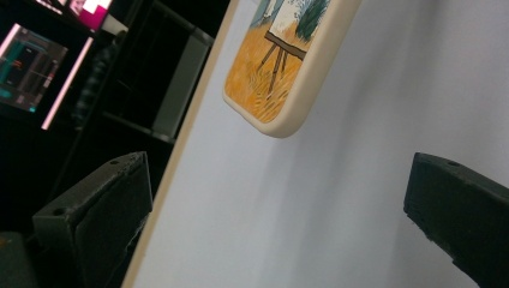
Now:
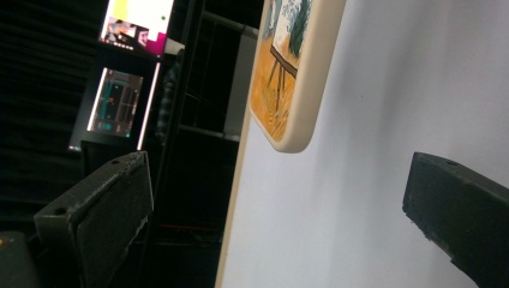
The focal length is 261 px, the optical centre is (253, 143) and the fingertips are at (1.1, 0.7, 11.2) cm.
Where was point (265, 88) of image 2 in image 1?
[253, 72]
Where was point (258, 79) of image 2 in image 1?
[241, 65]
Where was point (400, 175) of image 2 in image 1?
[360, 180]
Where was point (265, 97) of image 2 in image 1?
[252, 81]
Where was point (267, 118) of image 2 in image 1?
[252, 100]
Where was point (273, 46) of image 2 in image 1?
[270, 32]
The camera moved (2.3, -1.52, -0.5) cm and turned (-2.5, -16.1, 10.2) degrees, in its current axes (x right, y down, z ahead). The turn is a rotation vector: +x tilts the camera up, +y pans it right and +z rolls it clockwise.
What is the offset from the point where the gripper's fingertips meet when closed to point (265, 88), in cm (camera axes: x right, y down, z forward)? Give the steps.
In image 1: (253, 72)
Lens distortion: small
With the camera's turn undone = (253, 72) rotated by (2.5, 16.1, -10.2) degrees = (314, 51)
Disparity in x = 314 − 265 = 49 px
Pixels from centre = 314 − 253 = 61 px
Depth = (focal length × move right − pixels from centre × move ahead) / disparity = (261 × 2.3 − 61 × (-0.5)) / 49 = (600.3 − (-30.5)) / 49 = 630.8 / 49 = 12.9 cm
Right of the camera = (x − centre x) × depth / focal length = (265 − 253) × 12.9 / 261 = 0.6 cm
Down from the camera = (y − centre y) × depth / focal length = (88 − 143) × 12.9 / 261 = -2.7 cm
Offset = (right, down, depth) − fingertips = (0.6, -2.7, 12.9) − (1.1, 0.7, 11.2) = (-0.5, -3.4, 1.7) cm
Would closing now pinch that exact spot? no
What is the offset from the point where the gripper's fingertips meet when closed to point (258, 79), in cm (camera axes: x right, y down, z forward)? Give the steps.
In image 1: (241, 65)
Lens distortion: small
With the camera's turn undone = (241, 65) rotated by (2.5, 16.1, -10.2) degrees = (300, 48)
Disparity in x = 300 − 258 = 42 px
Pixels from centre = 300 − 253 = 47 px
Depth = (focal length × move right − pixels from centre × move ahead) / disparity = (261 × 2.3 − 47 × (-0.5)) / 42 = (600.3 − (-23.5)) / 42 = 623.8 / 42 = 14.9 cm
Right of the camera = (x − centre x) × depth / focal length = (258 − 253) × 14.9 / 261 = 0.3 cm
Down from the camera = (y − centre y) × depth / focal length = (79 − 143) × 14.9 / 261 = -3.7 cm
Offset = (right, down, depth) − fingertips = (0.3, -3.7, 14.9) − (1.1, 0.7, 11.2) = (-0.8, -4.4, 3.7) cm
Would closing now pinch that exact spot? no
